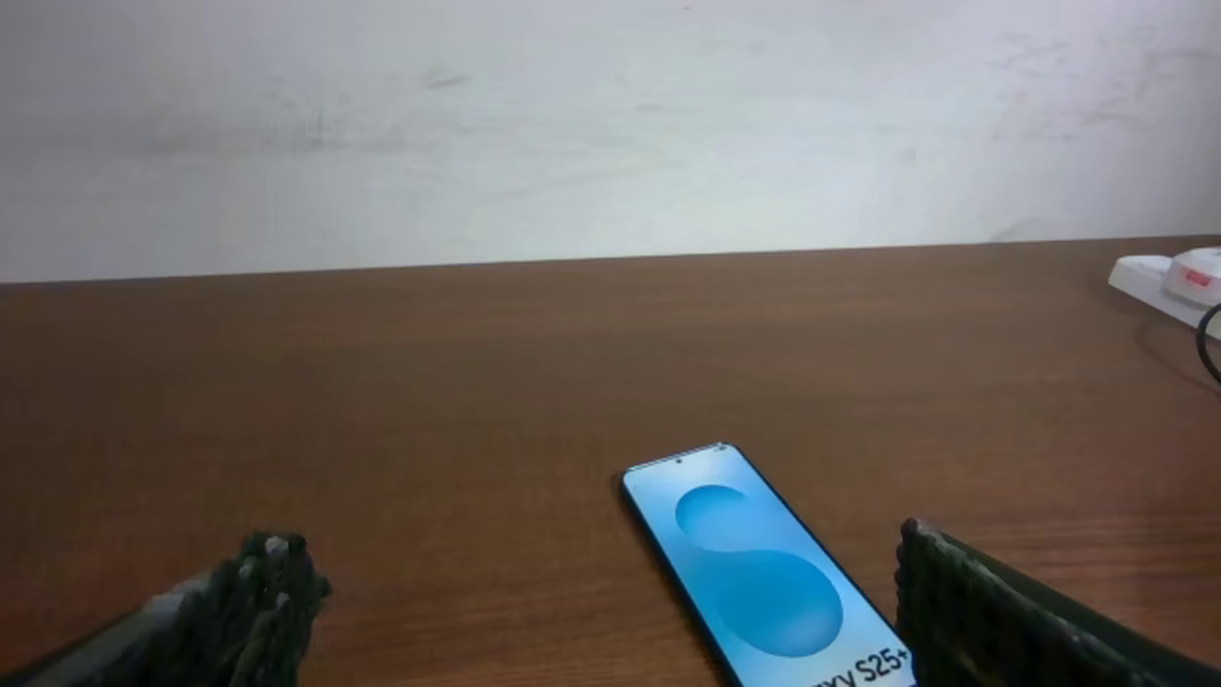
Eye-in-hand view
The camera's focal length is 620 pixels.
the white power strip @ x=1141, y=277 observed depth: 56.4 cm.
